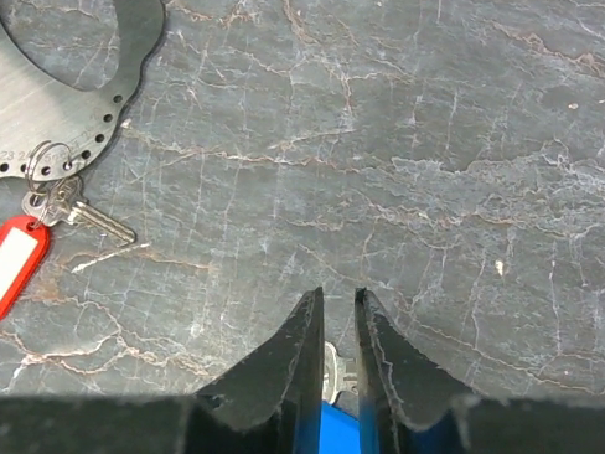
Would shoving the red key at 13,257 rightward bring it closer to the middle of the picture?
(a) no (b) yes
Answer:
b
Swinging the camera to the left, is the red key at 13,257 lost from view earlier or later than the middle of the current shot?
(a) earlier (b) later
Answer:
b
